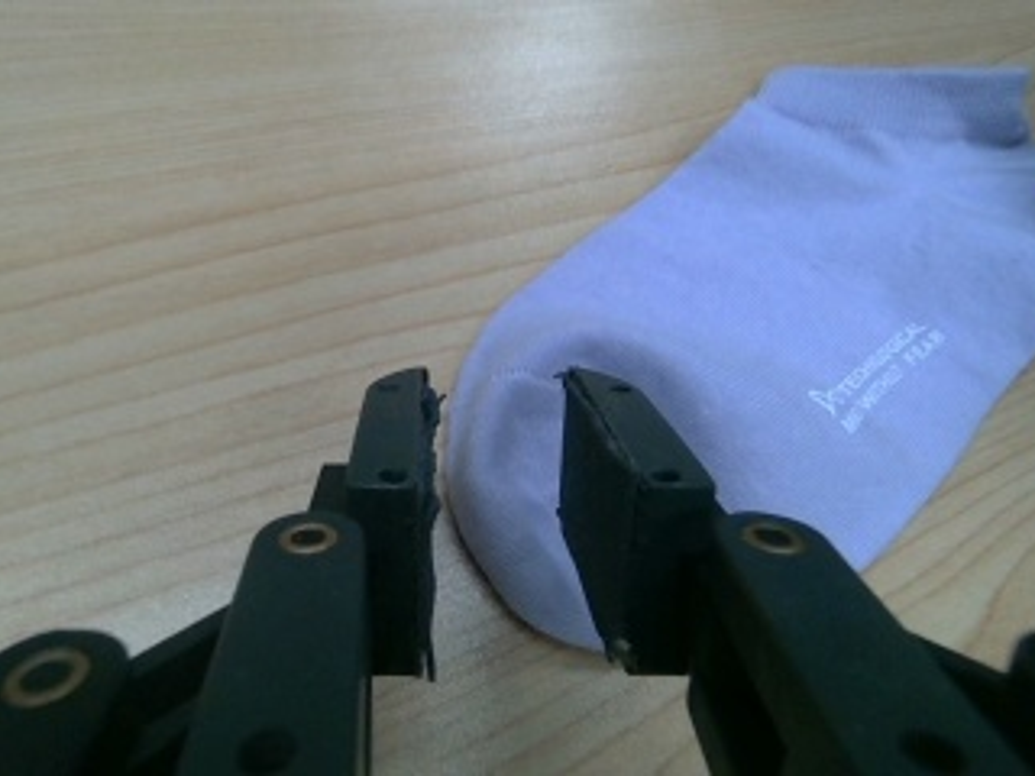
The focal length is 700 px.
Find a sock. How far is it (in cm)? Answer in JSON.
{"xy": [826, 292], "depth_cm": 14.5}
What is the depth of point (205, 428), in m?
0.128
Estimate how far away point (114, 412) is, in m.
0.128
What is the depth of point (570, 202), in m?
0.163
